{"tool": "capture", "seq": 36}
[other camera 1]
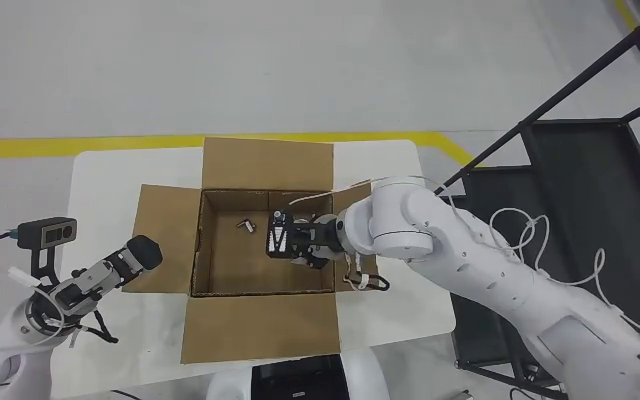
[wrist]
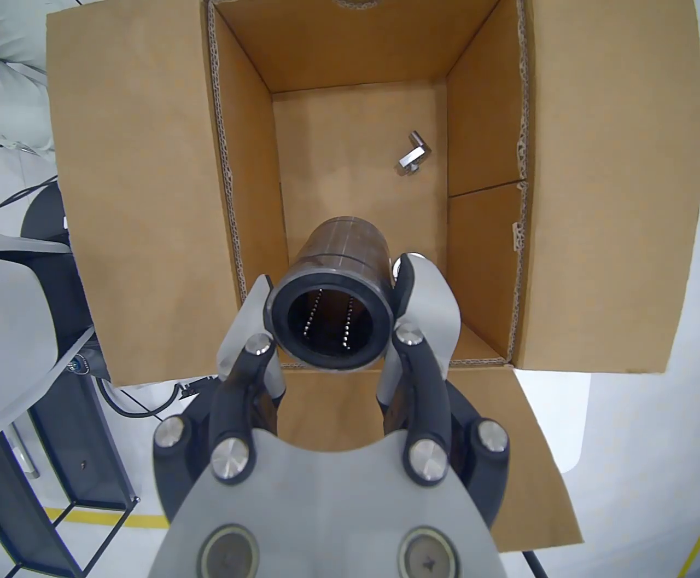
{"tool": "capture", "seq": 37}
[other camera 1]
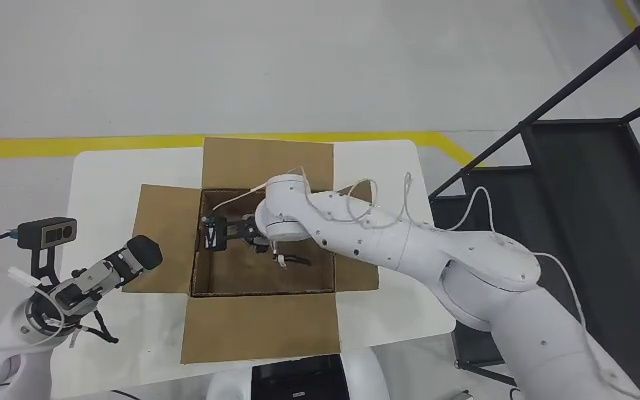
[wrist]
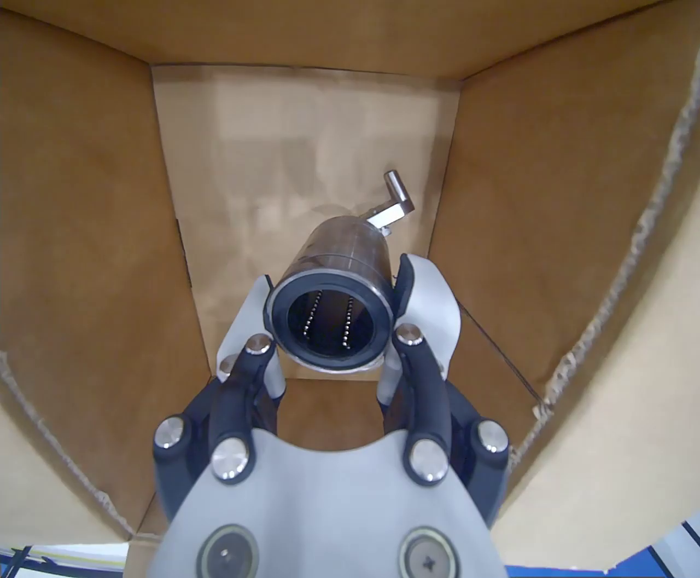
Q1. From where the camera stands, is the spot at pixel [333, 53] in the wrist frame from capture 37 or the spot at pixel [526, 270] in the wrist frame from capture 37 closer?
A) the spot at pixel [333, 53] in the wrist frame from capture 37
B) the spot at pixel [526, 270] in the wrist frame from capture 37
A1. B

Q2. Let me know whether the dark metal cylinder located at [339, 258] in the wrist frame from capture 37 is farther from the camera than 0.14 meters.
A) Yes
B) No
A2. B

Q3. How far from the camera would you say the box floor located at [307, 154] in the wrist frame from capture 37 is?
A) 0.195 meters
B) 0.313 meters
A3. A

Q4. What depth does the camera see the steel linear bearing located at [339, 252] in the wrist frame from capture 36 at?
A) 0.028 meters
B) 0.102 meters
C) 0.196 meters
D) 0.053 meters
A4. B

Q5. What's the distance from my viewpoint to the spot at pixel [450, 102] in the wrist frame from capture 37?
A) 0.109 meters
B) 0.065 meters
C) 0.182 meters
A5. C

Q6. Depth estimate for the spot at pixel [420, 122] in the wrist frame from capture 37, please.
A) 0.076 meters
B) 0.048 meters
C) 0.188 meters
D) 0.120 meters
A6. C

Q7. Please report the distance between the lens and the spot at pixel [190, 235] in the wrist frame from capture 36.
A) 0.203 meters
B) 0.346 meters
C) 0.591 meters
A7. A

